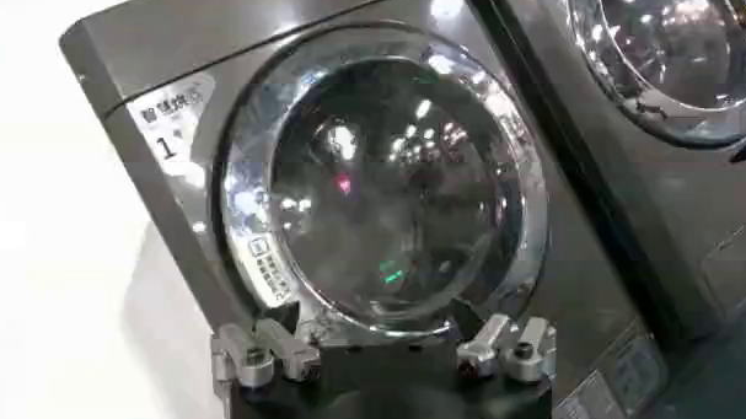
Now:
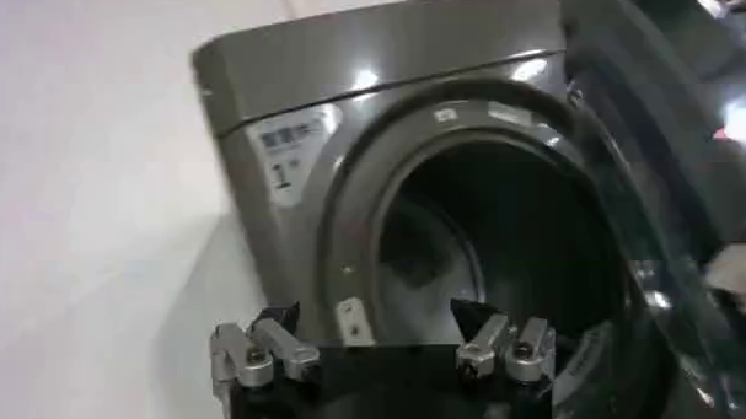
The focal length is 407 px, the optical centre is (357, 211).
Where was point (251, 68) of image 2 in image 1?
[120, 47]
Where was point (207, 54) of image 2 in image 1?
[74, 38]
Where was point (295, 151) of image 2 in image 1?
[176, 122]
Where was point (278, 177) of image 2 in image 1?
[164, 149]
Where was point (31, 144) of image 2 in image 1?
out of view
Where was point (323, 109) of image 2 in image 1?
[196, 79]
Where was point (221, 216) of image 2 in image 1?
hidden
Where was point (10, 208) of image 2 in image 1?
out of view
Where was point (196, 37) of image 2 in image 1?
[98, 4]
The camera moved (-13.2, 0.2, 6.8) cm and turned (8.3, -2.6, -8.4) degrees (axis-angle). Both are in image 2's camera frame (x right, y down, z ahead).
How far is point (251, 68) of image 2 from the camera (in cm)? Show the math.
Same point in image 1: (120, 47)
Lens distortion: small
Without the rotation = (120, 47) rotated by (-8.3, 2.6, 8.4) degrees = (175, 86)
Shift in x = 175 − 251 = -76 px
Pixels from centre = 175 − 357 = -182 px
Depth = (focal length × move right − pixels from centre × move ahead) / shift = (407 × (-13.2) − (-182) × 6.8) / (-76) = (-5372.4 − (-1237.6)) / (-76) = -4134.8 / (-76) = 54.4 cm
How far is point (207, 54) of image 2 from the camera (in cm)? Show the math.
Same point in image 1: (74, 38)
Lens distortion: small
Without the rotation = (74, 38) rotated by (-8.3, 2.6, 8.4) degrees = (136, 73)
Shift in x = 136 − 207 = -71 px
Pixels from centre = 136 − 357 = -221 px
Depth = (focal length × move right − pixels from centre × move ahead) / shift = (407 × (-13.2) − (-221) × 6.8) / (-71) = (-5372.4 − (-1502.8)) / (-71) = -3869.6 / (-71) = 54.5 cm
